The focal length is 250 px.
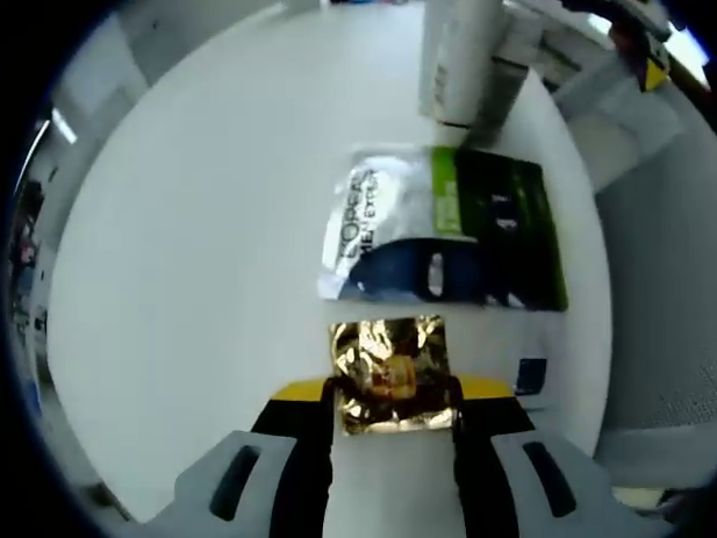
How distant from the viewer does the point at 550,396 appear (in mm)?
102

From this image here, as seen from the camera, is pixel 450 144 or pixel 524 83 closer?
pixel 450 144

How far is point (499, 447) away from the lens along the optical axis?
47mm

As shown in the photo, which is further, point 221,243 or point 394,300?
point 221,243

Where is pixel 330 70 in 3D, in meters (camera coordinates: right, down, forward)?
(-0.041, -0.240, 0.226)

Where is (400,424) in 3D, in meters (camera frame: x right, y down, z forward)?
(0.020, 0.083, 0.111)

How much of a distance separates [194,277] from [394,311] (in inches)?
5.81

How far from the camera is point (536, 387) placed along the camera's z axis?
0.348ft

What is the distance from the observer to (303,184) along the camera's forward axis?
6.58 inches

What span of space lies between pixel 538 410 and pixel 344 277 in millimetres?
147

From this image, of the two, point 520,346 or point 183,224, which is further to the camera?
point 183,224

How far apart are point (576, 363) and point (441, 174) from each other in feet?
0.528

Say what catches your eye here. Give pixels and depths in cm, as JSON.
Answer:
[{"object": "green-and-silver packet", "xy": [442, 228], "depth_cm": 14.1}, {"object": "gold sachet", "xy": [389, 373], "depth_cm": 12.0}, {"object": "white table", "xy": [198, 220], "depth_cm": 17.3}]

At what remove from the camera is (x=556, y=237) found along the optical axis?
0.131 meters

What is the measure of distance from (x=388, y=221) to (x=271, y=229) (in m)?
0.078

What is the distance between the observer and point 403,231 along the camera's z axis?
0.143 m

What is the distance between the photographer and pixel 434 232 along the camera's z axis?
0.141 metres

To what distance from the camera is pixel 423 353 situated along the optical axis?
12.2 cm
